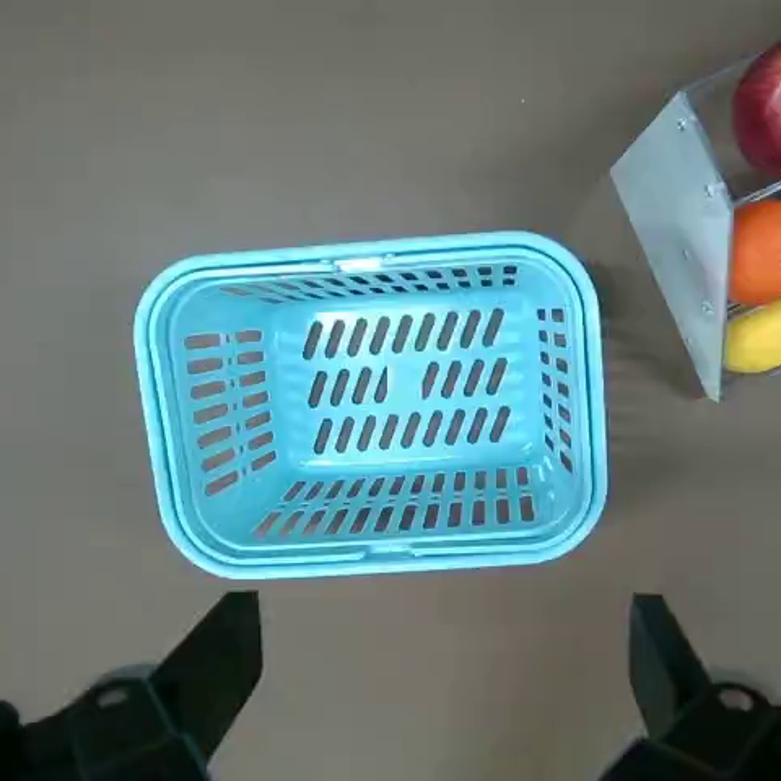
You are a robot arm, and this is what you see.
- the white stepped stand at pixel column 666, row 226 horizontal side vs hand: right
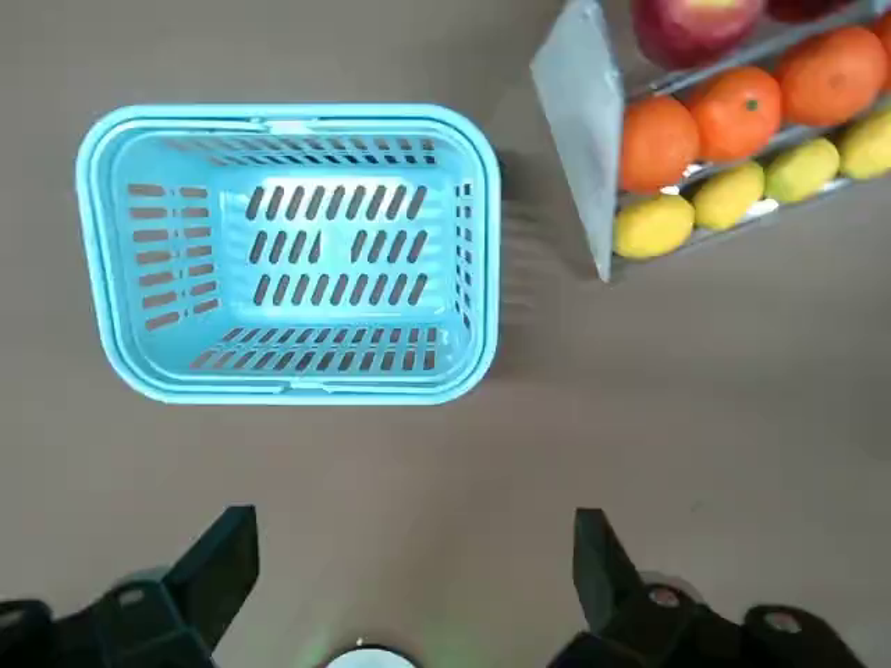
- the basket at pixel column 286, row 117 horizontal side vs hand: left
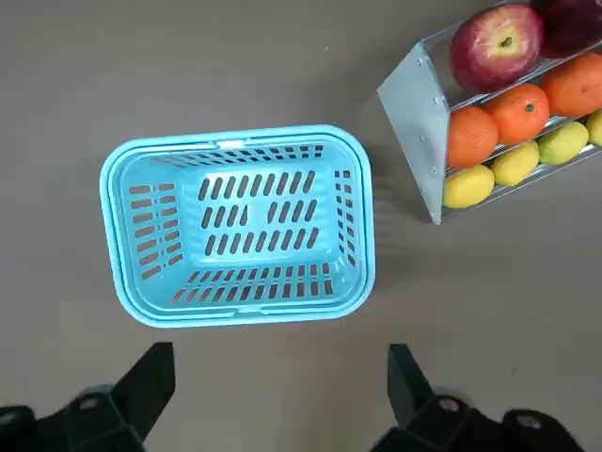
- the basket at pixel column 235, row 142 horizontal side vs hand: left
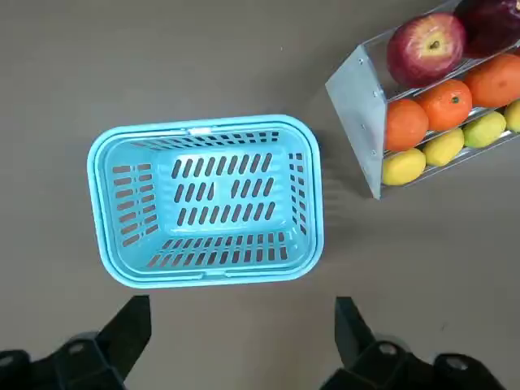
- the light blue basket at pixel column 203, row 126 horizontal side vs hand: left
